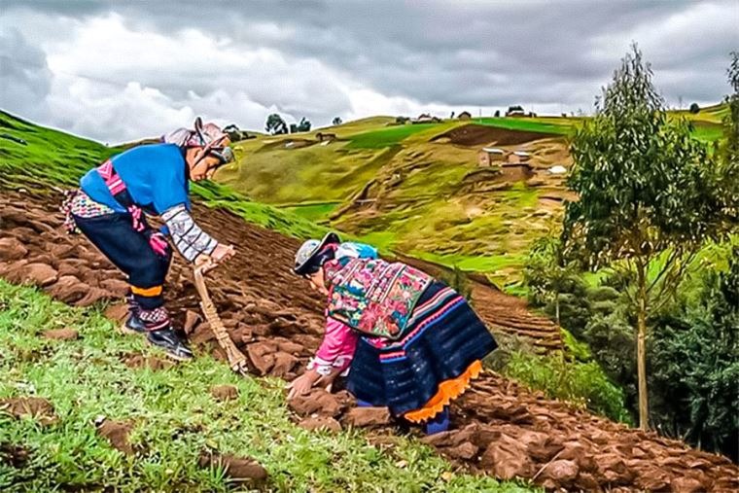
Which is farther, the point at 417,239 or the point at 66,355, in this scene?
the point at 417,239

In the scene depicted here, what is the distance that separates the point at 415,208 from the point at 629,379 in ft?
9.48

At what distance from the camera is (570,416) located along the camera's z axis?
4.02 metres

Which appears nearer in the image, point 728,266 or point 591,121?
point 591,121

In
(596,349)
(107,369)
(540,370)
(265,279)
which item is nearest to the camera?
(107,369)

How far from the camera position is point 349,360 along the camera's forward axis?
3.03m

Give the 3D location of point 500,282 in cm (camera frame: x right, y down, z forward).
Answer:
(118, 32, 748)

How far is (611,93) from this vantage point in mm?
6988

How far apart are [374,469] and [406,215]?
4986 mm

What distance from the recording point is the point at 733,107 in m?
7.71

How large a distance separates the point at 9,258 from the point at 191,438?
6.65 ft

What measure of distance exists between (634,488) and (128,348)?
1.92 m

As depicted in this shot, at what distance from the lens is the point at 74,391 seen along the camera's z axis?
2523 mm

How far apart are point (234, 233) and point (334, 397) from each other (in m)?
3.15

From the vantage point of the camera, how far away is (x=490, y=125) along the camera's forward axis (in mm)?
7664

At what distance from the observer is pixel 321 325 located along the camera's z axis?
4.30m

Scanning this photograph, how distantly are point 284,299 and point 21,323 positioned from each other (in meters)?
1.83

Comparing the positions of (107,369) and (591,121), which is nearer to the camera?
(107,369)

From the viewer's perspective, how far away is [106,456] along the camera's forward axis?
2.09 meters

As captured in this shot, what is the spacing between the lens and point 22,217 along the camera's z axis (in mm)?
4309

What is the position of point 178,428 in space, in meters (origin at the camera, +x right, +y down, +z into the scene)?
(-0.54, 0.52, 2.36)

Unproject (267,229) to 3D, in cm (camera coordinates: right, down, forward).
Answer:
(-76, -12, 623)

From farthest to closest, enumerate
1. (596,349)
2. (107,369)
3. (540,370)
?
(596,349), (540,370), (107,369)
